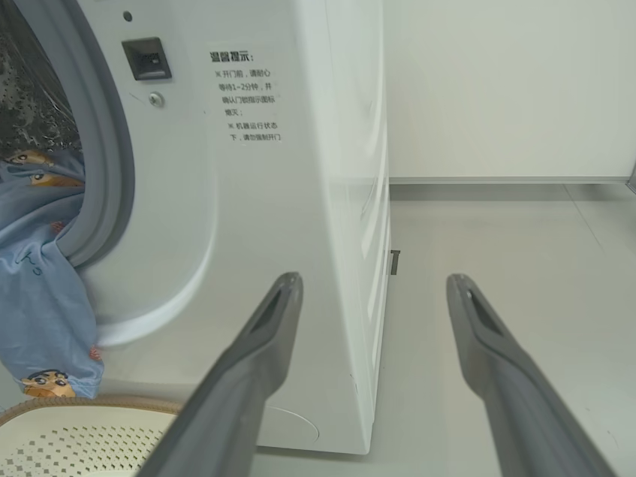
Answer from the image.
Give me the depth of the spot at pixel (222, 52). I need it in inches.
Approximately 7.1 in.
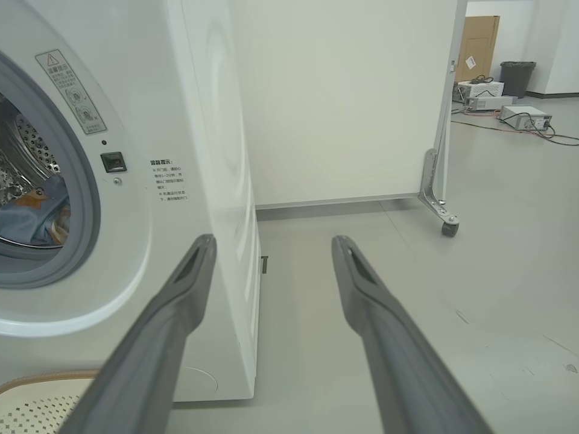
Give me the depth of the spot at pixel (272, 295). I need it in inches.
Approximately 29.6 in.
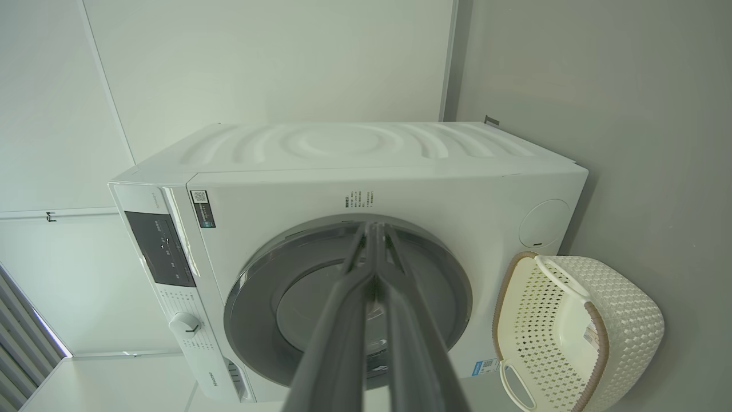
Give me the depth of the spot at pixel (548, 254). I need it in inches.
Approximately 22.2 in.
